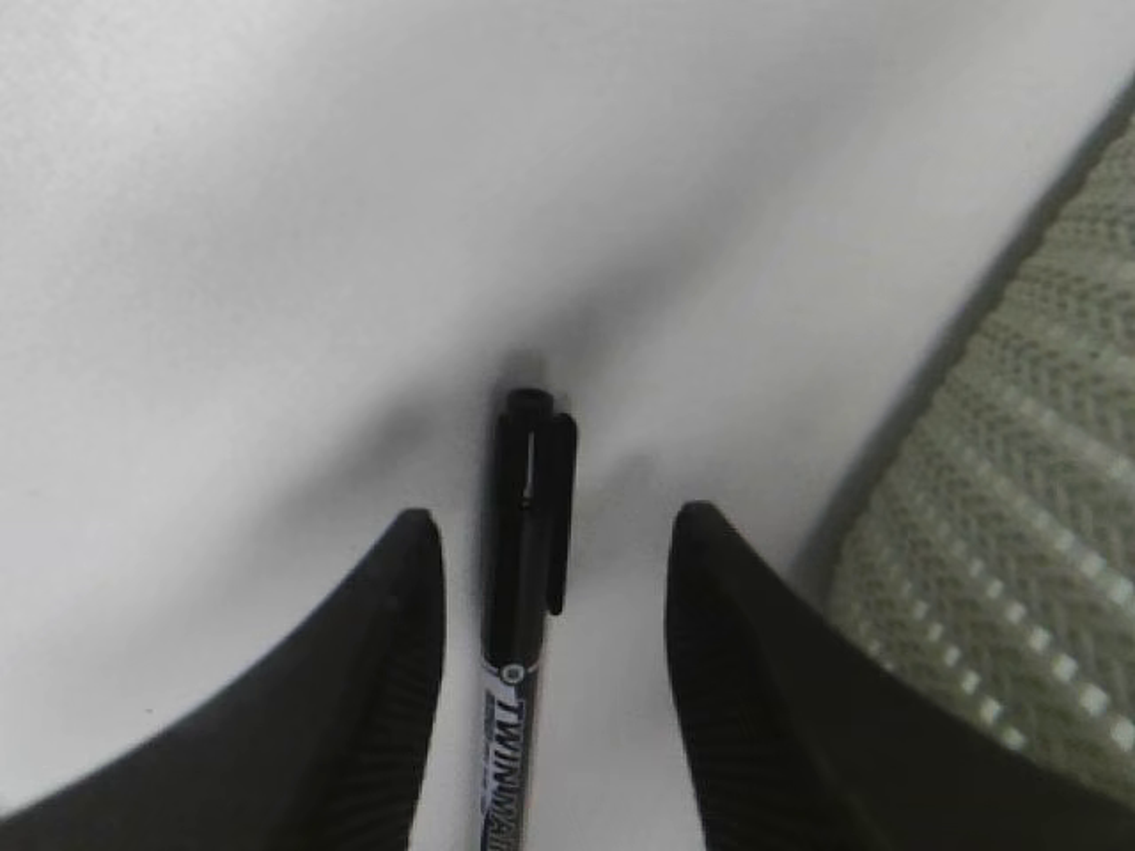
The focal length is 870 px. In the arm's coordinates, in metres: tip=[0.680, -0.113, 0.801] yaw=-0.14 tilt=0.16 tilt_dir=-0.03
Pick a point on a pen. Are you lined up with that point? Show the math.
Pen: at (534, 442)
Where the gripper would land: (541, 503)
Gap right in the image ≈ 0.000 m
Gap up in the image ≈ 0.010 m
Image right, in the arm's axes = (cos(yaw), sin(yaw)) = (cos(-0.14), sin(-0.14)) = (0.990, -0.140)
Image up, in the arm's axes = (-sin(yaw), cos(yaw)) = (0.140, 0.990)
Move = gap right × image right + gap up × image up = 0.000 × (0.990, -0.140) + 0.010 × (0.140, 0.990) = (0.001, 0.010) m
New position = tip + move = (0.680, -0.113) + (0.001, 0.010) = (0.681, -0.103) m
Length of the move = √(0.001² + 0.010²) = 0.010 m
Lined up (within 0.02 m)? 0.010 < 0.02, so yes
